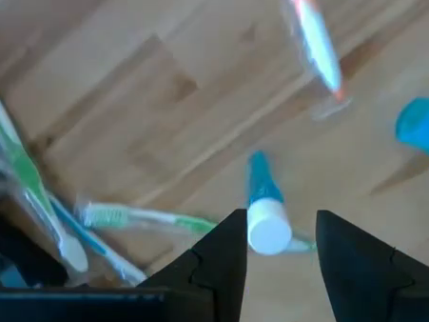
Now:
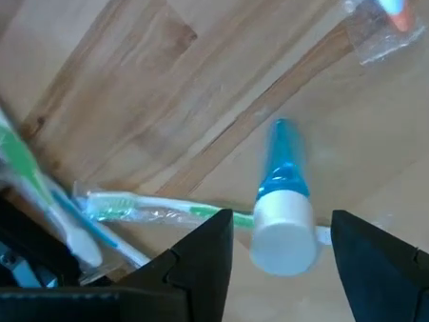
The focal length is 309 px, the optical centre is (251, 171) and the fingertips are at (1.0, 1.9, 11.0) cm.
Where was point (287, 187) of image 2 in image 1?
[272, 199]
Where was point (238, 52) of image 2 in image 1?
[226, 103]
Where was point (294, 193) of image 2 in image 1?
[275, 200]
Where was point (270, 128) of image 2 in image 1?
[250, 157]
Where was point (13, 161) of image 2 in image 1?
[19, 173]
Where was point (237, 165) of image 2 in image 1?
[217, 186]
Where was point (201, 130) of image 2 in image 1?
[191, 157]
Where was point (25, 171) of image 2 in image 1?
[29, 183]
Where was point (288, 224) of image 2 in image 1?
[276, 220]
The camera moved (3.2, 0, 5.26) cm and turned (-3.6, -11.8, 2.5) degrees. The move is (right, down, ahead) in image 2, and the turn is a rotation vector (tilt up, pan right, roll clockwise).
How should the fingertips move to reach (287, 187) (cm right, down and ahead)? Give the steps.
Match in image 1: (272, 199)
Lens distortion: small
Without the rotation = (272, 199) rotated by (3.6, 11.8, -2.5) degrees = (338, 178)
Disparity in x = 338 − 287 = 51 px
Pixels from centre = 338 − 251 = 87 px
Depth = (focal length × move right − pixels from centre × move ahead) ÷ disparity = (309 × 3.2 − 87 × 5.26) ÷ 51 = (988.8 − 457.62) ÷ 51 = 531.18 ÷ 51 = 10.4 cm
Right of the camera = (x − centre x) × depth ÷ focal length = (287 − 251) × 10.4 ÷ 309 = 1.2 cm
Down from the camera = (y − centre y) × depth ÷ focal length = (187 − 171) × 10.4 ÷ 309 = 0.5 cm
From the fingertips = (right, down, depth) − fingertips = (1.2, 0.5, 10.4) − (1.0, 1.9, 11.0) = (0.2, -1.4, -0.6) cm
Would closing now pinch that exact spot? maybe
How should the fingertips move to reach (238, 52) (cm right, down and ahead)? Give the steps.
Match in image 1: (226, 103)
Lens distortion: small
Without the rotation = (226, 103) rotated by (3.6, 11.8, -2.5) degrees = (287, 82)
Disparity in x = 287 − 238 = 49 px
Pixels from centre = 287 − 251 = 36 px
Depth = (focal length × move right − pixels from centre × move ahead) ÷ disparity = (309 × 3.2 − 36 × 5.26) ÷ 49 = (988.8 − 189.36) ÷ 49 = 799.44 ÷ 49 = 16.3 cm
Right of the camera = (x − centre x) × depth ÷ focal length = (238 − 251) × 16.3 ÷ 309 = -0.7 cm
Down from the camera = (y − centre y) × depth ÷ focal length = (52 − 171) × 16.3 ÷ 309 = -6.3 cm
From the fingertips = (right, down, depth) − fingertips = (-0.7, -6.3, 16.3) − (1.0, 1.9, 11.0) = (-1.7, -8.2, 5.3) cm
Would closing now pinch that exact spot? no
